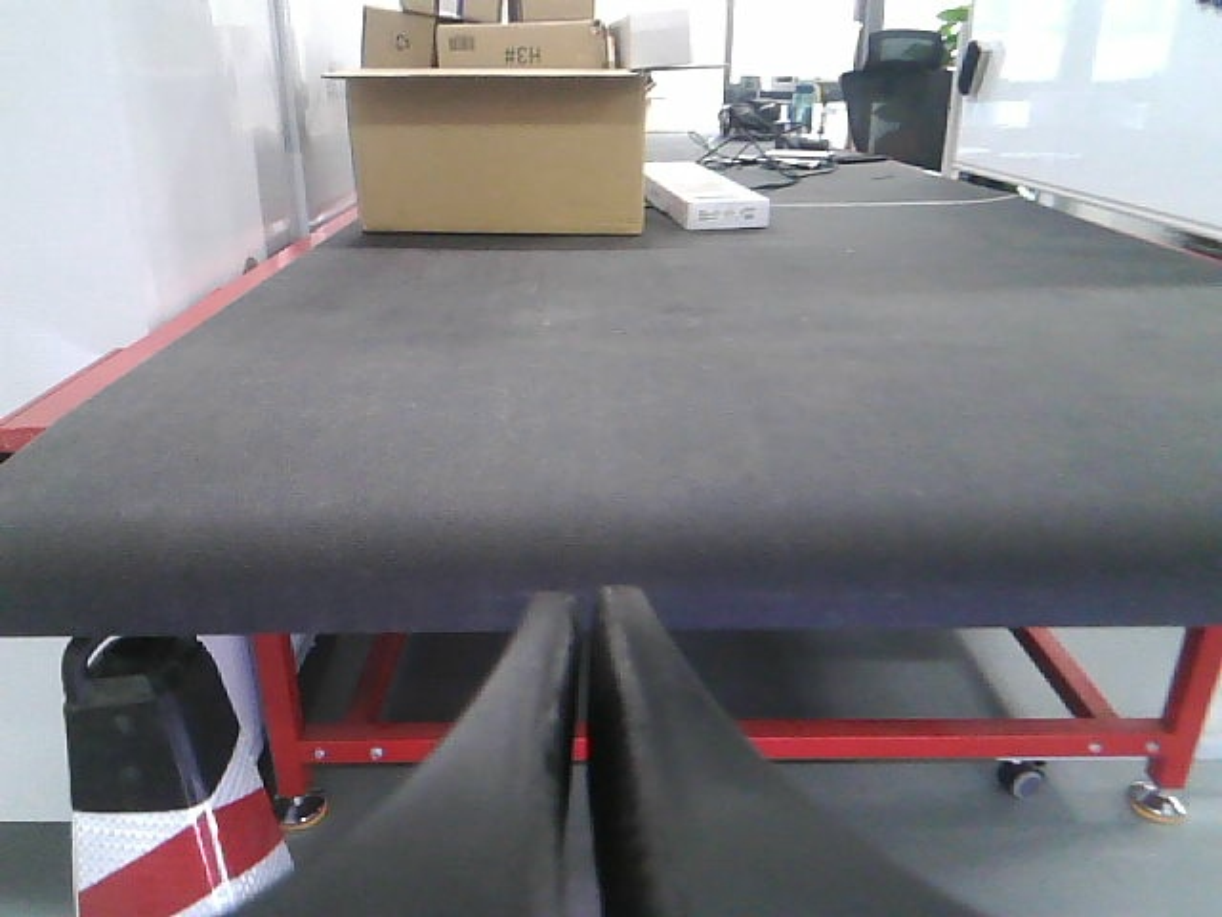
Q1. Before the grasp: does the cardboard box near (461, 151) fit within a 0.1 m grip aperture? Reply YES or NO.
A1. NO.

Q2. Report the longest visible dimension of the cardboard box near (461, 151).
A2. About 0.44 m, I think.

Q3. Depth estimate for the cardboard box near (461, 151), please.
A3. Maybe 1.45 m.

